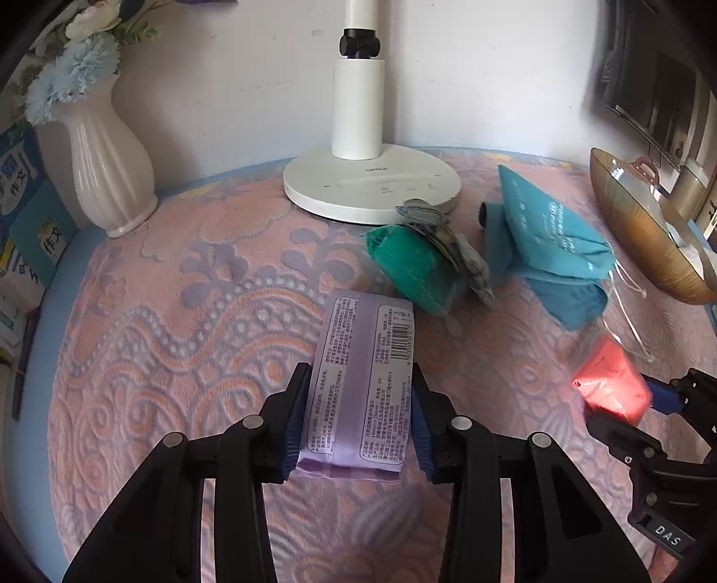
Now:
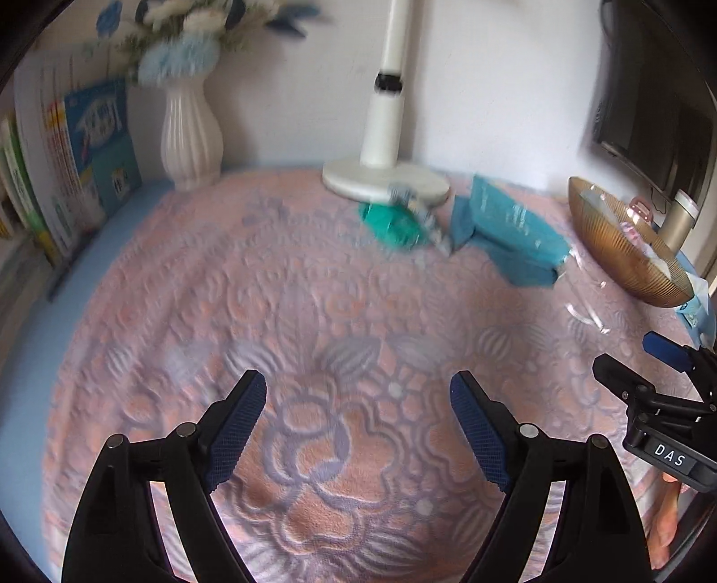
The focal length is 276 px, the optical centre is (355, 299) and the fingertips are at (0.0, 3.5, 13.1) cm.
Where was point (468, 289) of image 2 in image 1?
[521, 360]
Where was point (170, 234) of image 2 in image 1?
[102, 328]
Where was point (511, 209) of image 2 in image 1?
[547, 211]
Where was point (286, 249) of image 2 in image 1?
[252, 344]
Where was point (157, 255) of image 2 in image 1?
[93, 373]
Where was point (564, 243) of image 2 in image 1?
[610, 252]
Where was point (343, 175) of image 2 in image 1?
[313, 182]
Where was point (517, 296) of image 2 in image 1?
[571, 347]
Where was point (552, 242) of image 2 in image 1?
[598, 254]
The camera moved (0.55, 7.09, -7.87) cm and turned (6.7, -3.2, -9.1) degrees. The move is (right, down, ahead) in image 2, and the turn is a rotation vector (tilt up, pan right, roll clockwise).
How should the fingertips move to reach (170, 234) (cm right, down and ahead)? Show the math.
In image 1: (102, 328)
Lens distortion: too large to triangulate
Depth: about 21.5 cm
Right of the camera: about -17.7 cm
Down from the camera: about -6.1 cm
Offset = (right, down, depth) - fingertips = (-17.7, -6.1, 21.5) - (0.0, 3.5, 13.1) = (-17.7, -9.6, 8.4) cm
Between the fingers? no
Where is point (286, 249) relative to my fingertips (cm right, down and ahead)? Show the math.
In image 1: (252, 344)
Lens distortion: small
Corrected for the turn = (252, 344) rotated by (-6.7, 3.2, 9.1) degrees = (259, 361)
Disparity in y = 361 - 249 = 112 px
Pixels from centre = 361 - 299 = 62 px
Depth = (focal length * move down - pixels from centre * move ahead) / disparity = (276 * 7.09 - 62 * (-7.87)) / 112 = (1956.84 - (-487.94)) / 112 = 2444.78 / 112 = 21.8 cm
Right of the camera: about -5.7 cm
Down from the camera: about -4.1 cm
Offset = (right, down, depth) - fingertips = (-5.7, -4.1, 21.8) - (0.0, 3.5, 13.1) = (-5.7, -7.6, 8.7) cm
Between the fingers? no
